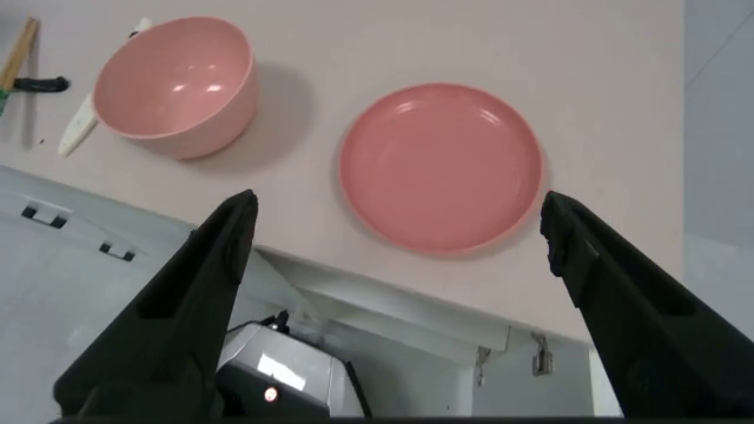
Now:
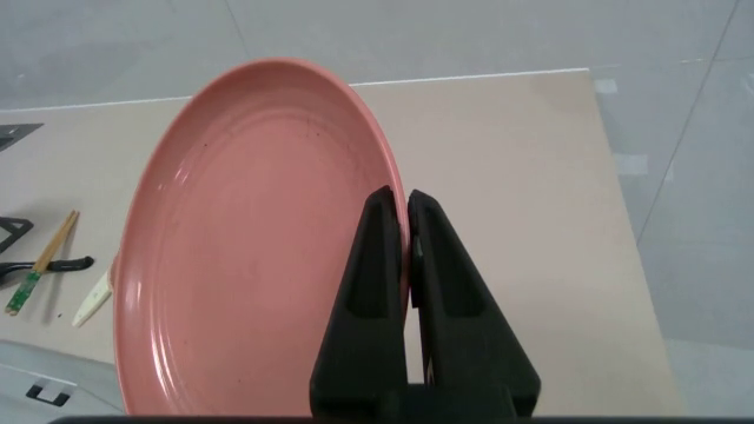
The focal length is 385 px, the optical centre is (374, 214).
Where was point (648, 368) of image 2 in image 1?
[662, 256]
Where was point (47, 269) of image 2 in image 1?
[14, 86]
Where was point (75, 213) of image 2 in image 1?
[34, 22]
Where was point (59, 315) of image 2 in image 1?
[41, 140]
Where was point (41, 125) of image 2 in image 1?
out of view
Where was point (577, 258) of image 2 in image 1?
[616, 140]
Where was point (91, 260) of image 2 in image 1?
[66, 82]
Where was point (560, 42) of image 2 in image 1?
out of view
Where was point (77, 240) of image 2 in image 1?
[43, 56]
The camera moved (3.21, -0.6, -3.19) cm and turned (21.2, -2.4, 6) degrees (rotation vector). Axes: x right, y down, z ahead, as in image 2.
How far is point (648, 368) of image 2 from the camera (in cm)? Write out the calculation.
In image 1: (662, 256)
Lens distortion: small
With the camera's turn undone = (662, 256) rotated by (-21.2, 2.4, -6) degrees = (732, 380)
Parallax in x = 732 − 648 = 84 px
Pixels from centre = 732 − 374 = 358 px
Depth = (focal length × move right − pixels from centre × move ahead) ÷ parallax = (385 × 3.21 − 358 × (-3.19)) ÷ 84 = (1235.85 − (-1142.02)) ÷ 84 = 2377.87 ÷ 84 = 28.3 cm
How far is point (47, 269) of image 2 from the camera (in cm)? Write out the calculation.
In image 1: (14, 86)
Lens distortion: small
With the camera's turn undone = (14, 86) rotated by (-21.2, 2.4, -6) degrees = (51, 269)
Parallax in x = 51 − 47 = 4 px, too small to triangulate
Estimated depth ≈ 50.8 cm
